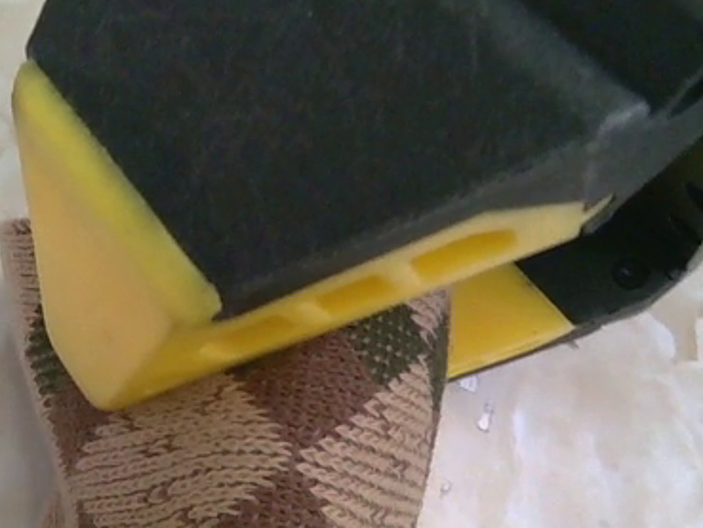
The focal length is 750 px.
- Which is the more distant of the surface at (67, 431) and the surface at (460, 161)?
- The farther one is the surface at (67, 431).
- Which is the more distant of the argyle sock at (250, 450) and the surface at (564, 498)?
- The farther one is the surface at (564, 498).
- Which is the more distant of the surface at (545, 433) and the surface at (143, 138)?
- The farther one is the surface at (545, 433).
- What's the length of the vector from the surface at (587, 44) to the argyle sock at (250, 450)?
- They're about 5.1 cm apart.
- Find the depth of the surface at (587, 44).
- About 6.5 cm from the camera.
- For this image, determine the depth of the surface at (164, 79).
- 6.9 cm or so.
